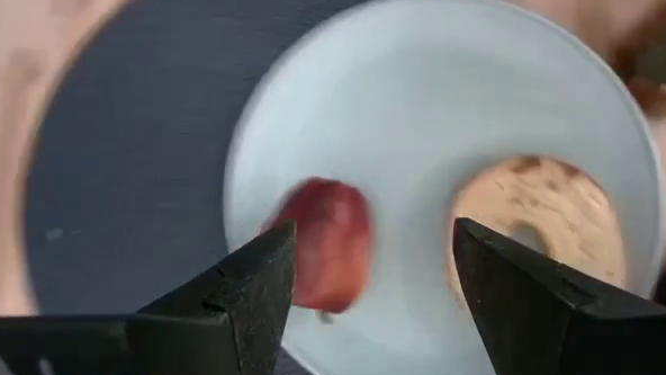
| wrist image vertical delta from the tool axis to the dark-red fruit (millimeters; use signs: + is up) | -53 |
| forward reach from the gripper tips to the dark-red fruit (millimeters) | 68 |
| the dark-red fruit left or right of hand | left |
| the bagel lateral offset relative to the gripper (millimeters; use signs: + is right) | +100 |
